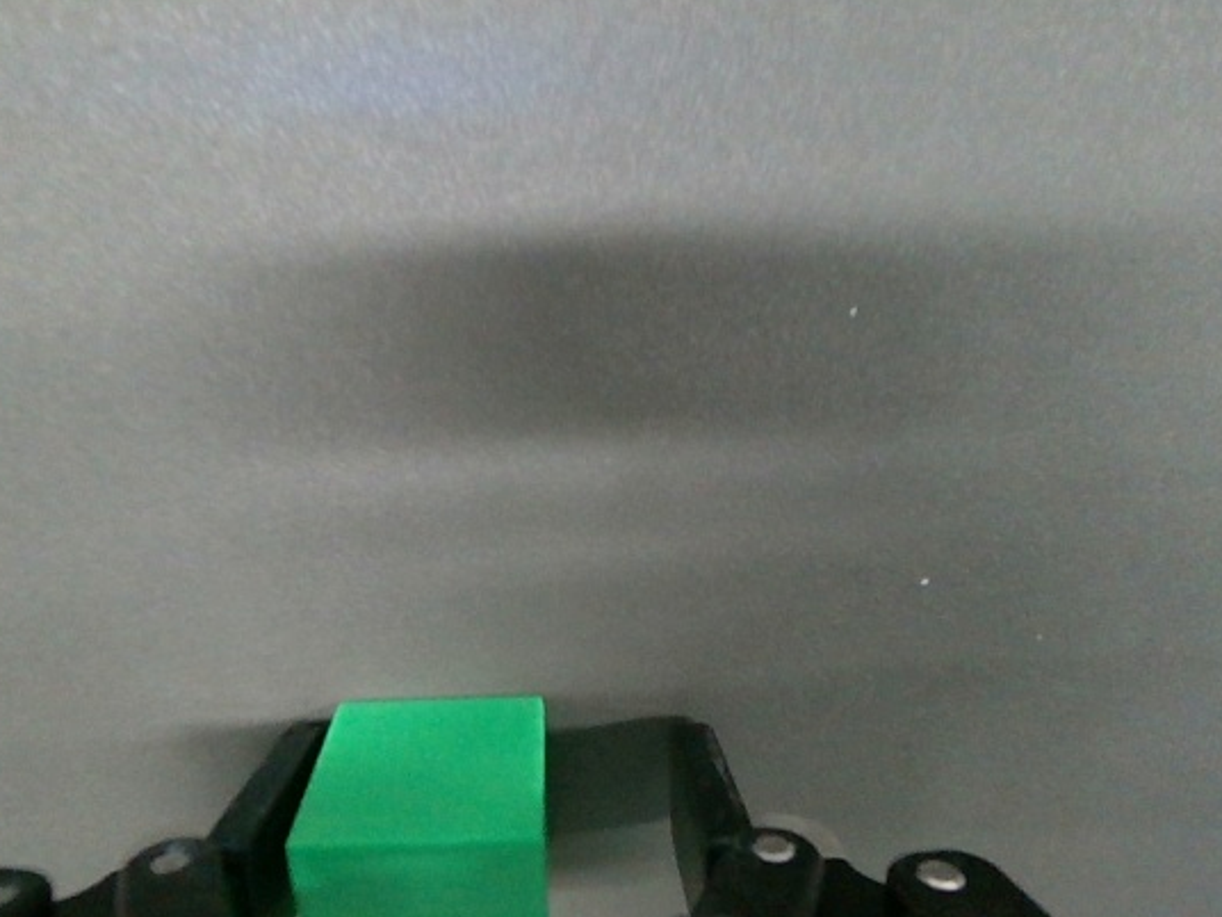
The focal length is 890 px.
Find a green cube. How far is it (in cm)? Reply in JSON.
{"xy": [427, 842], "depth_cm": 12.0}
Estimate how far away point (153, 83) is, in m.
0.115
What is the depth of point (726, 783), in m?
0.133
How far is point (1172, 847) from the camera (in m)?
0.153
